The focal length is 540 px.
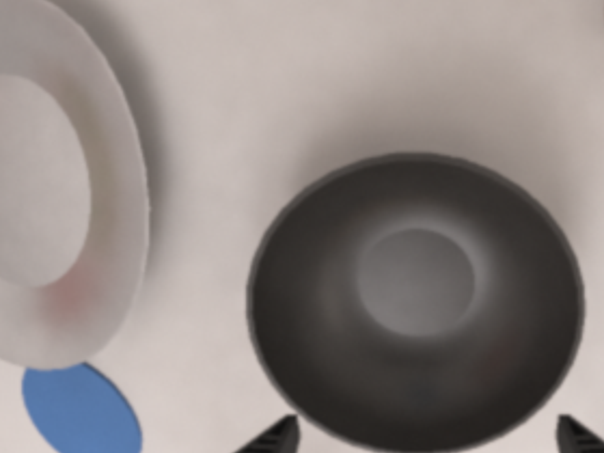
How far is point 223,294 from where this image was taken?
29.4cm

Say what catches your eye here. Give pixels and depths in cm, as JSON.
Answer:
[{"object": "bowl", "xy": [415, 305], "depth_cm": 26.7}, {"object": "coaster", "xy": [83, 417], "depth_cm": 34.7}, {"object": "plate", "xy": [18, 180], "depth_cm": 29.8}]

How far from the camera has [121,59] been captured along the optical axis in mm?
266

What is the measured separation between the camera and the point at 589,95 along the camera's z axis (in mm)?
220

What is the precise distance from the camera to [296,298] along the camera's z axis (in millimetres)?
264

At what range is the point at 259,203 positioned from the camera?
0.273 m

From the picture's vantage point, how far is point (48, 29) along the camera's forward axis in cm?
25.1
